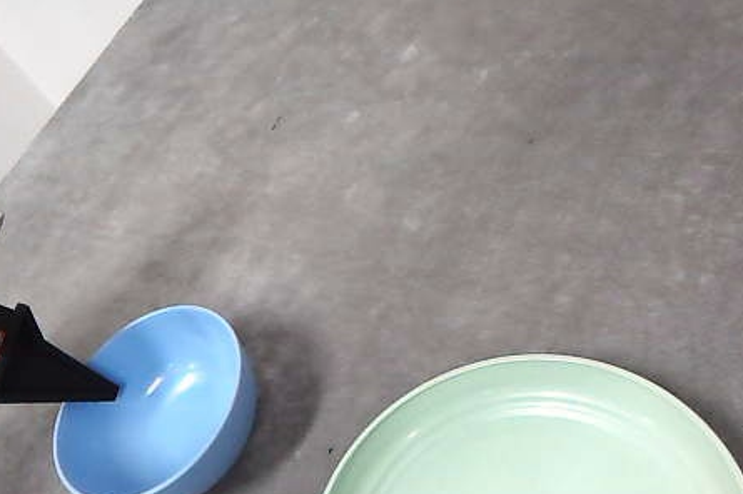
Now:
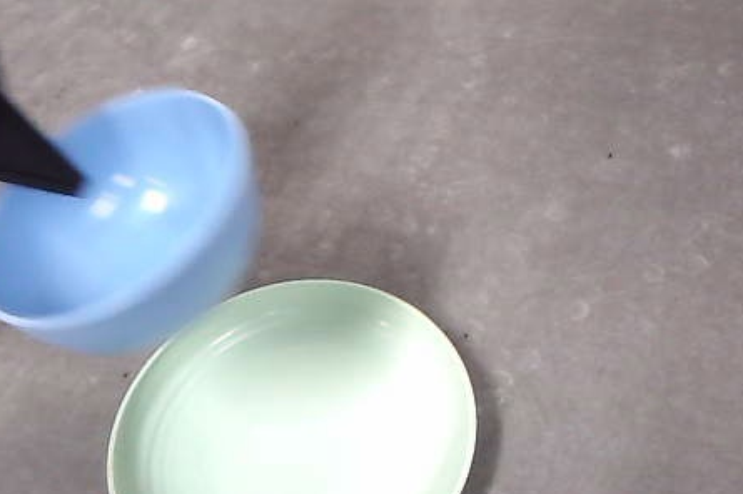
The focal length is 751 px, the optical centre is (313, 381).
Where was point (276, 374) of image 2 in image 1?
[497, 466]
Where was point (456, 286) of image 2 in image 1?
[740, 359]
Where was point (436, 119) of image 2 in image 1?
[713, 127]
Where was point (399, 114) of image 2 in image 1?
[663, 122]
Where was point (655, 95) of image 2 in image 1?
out of view
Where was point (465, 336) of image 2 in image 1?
out of view
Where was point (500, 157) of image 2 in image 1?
out of view
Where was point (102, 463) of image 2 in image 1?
out of view
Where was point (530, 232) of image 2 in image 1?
out of view
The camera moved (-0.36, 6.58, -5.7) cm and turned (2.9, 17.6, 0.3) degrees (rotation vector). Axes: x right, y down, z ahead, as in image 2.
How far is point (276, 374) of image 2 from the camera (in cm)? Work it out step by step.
Same point in image 1: (497, 466)
Lens distortion: small
Corrected for the turn = (497, 466) rotated by (-2.9, -17.6, -0.3) degrees = (264, 502)
Disparity in y = 502 - 374 = 128 px
Pixels from centre = 502 - 381 = 121 px
Depth = (focal length * move down - pixels from centre * move ahead) / disparity = (751 * 6.58 - 121 * (-5.7)) / 128 = (4941.58 - (-689.7)) / 128 = 5631.28 / 128 = 44.0 cm
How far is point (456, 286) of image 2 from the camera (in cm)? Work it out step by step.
Same point in image 1: (740, 359)
Lens distortion: small
Corrected for the turn = (740, 359) rotated by (-2.9, -17.6, -0.3) degrees = (473, 396)
Disparity in y = 396 - 286 = 110 px
Pixels from centre = 396 - 381 = 15 px
Depth = (focal length * move down - pixels from centre * move ahead) / disparity = (751 * 6.58 - 15 * (-5.7)) / 110 = (4941.58 - (-85.5)) / 110 = 5027.08 / 110 = 45.7 cm
